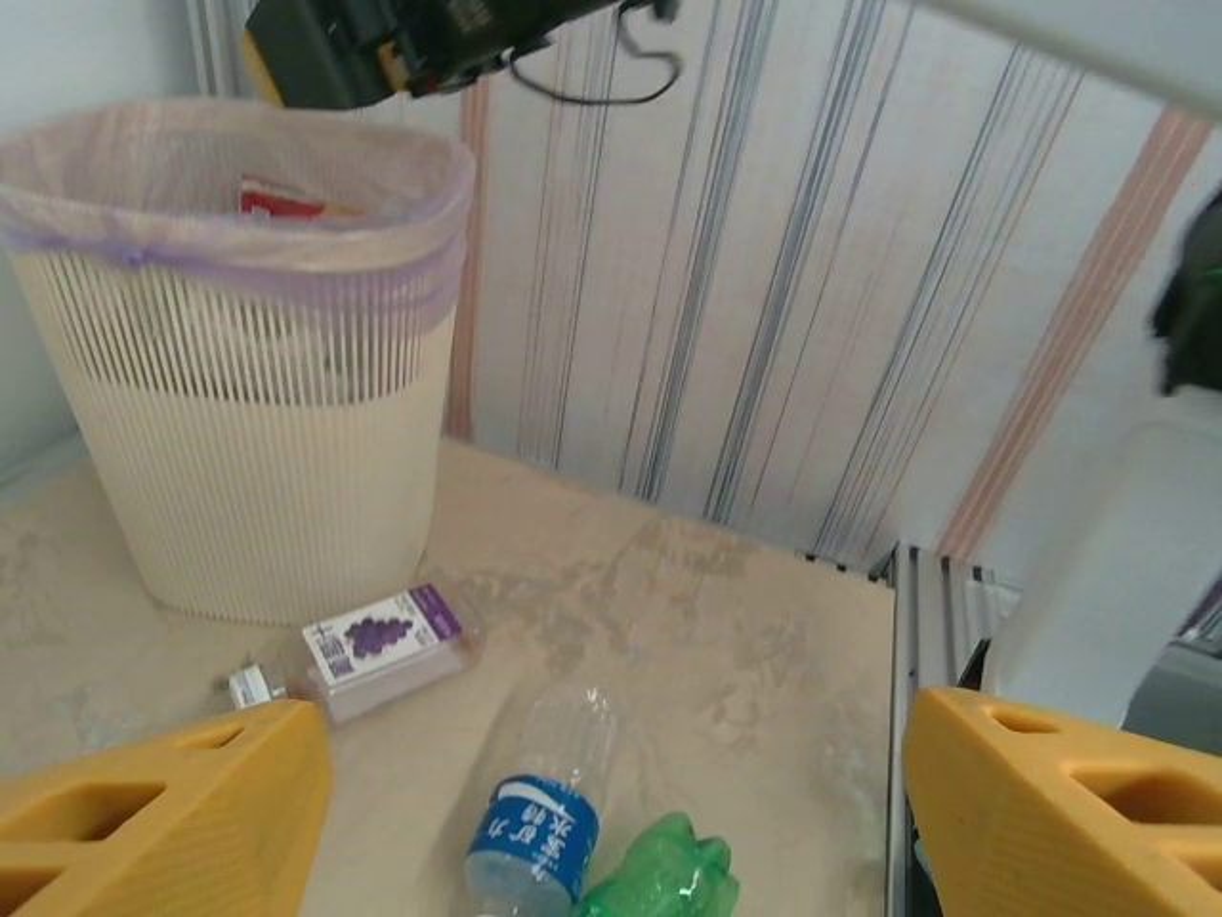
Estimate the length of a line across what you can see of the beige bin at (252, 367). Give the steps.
True size ≈ 36.7 cm
Edges: (185, 607), (242, 104)
Apparent size = √((242 − 185)² + (607 − 104)²) = 506 px
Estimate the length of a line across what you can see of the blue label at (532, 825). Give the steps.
True size ≈ 5.9 cm
Edges: (489, 804), (590, 853)
Apparent size = √((590 − 489)² + (853 − 804)²) = 112 px
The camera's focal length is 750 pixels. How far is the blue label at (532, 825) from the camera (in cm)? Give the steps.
Distance = focal length × true size / apparent size = 750 × 5.9 / 112 = 39.5 cm
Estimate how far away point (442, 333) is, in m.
0.479
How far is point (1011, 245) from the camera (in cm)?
56.2
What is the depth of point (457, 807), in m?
0.445
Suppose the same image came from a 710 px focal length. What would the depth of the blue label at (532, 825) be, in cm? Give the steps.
Distance = focal length × true size / apparent size = 710 × 5.9 / 112 = 37.4 cm
